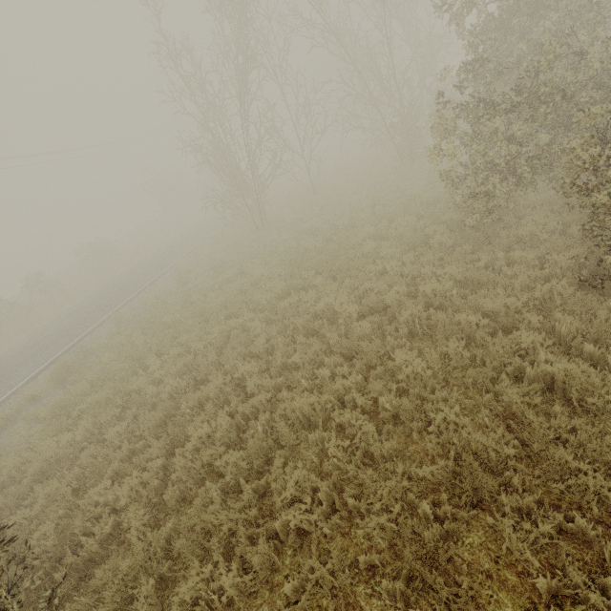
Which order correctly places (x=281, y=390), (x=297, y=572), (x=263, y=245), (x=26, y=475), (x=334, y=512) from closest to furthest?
(x=297, y=572) < (x=334, y=512) < (x=281, y=390) < (x=26, y=475) < (x=263, y=245)

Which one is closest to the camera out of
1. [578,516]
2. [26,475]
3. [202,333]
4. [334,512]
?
[578,516]

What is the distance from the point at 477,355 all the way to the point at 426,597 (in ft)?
11.6

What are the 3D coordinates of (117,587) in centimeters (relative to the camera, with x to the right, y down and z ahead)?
(-243, 365, 395)

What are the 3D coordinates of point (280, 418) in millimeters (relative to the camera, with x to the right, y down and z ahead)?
(-474, 2121, 5727)

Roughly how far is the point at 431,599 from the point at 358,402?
256cm

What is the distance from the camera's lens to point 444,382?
523 cm

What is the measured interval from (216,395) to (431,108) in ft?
60.2

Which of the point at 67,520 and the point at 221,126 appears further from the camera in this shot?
the point at 221,126

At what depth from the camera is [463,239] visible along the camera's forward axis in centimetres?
832

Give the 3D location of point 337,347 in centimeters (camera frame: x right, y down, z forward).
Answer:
(68, 91, 654)

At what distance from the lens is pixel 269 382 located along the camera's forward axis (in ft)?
21.5

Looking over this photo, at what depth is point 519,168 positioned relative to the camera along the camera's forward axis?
7.22 meters

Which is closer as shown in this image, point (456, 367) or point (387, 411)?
point (387, 411)

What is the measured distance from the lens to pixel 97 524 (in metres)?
5.07

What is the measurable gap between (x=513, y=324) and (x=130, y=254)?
34.1m

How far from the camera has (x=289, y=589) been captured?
3.48 meters

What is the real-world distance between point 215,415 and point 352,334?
3410 mm

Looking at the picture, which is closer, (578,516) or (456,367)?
(578,516)

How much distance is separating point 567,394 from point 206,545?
18.0ft

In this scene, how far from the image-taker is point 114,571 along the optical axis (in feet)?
14.4

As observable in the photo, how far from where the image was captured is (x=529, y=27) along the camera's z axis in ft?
29.8

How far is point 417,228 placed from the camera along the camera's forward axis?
382 inches
